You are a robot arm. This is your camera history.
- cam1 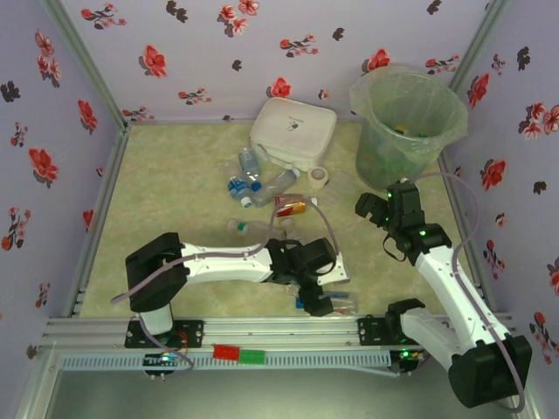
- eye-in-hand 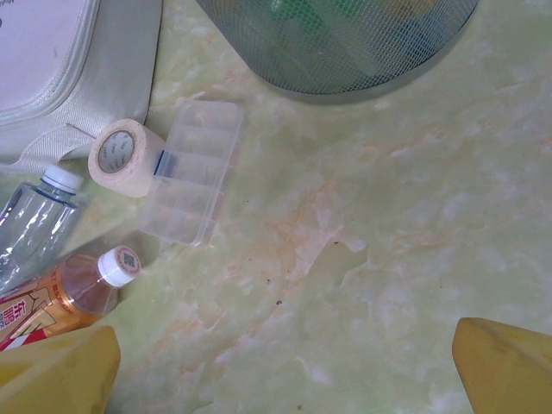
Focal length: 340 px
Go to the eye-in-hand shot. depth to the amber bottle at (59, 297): 253 mm.
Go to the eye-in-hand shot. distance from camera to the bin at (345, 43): 210 mm.
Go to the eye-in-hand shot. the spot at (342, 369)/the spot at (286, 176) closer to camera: The spot at (342, 369).
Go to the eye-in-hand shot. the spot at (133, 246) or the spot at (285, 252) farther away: The spot at (133, 246).
